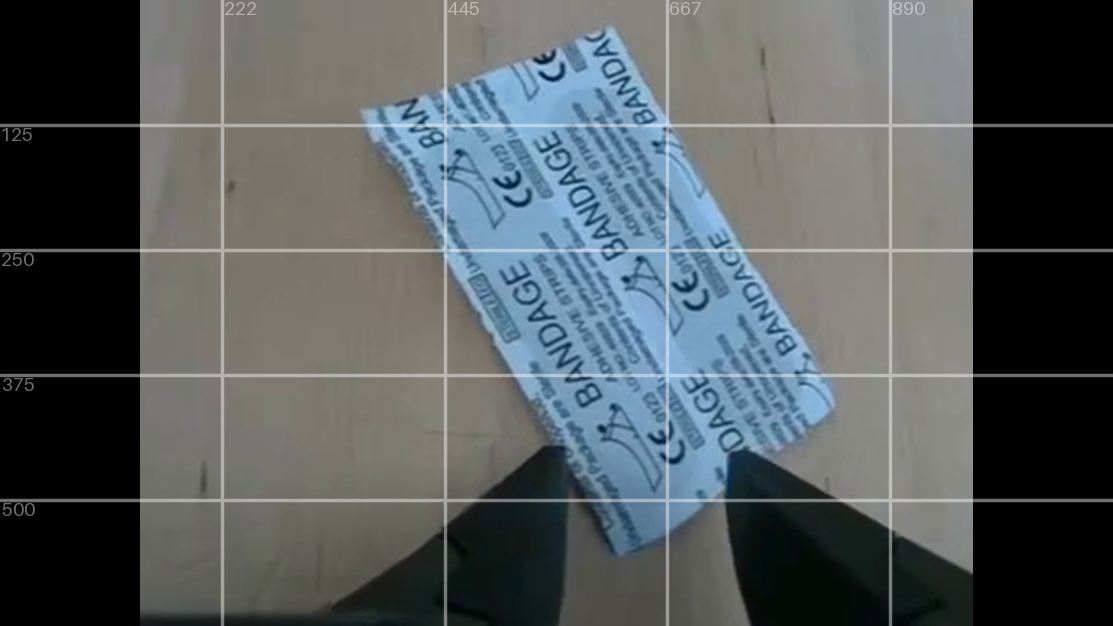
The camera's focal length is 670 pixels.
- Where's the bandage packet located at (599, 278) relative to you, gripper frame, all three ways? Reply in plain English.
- 9 millimetres to the left, 29 millimetres up and 19 millimetres forward from the fingertips.
